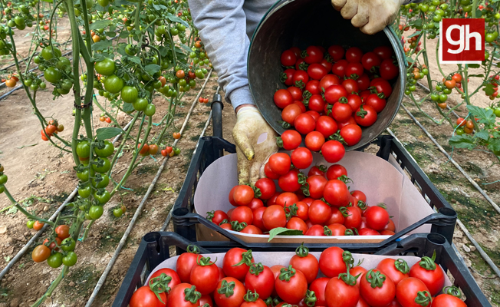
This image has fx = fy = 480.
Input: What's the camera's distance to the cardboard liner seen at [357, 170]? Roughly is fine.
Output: 848 millimeters.
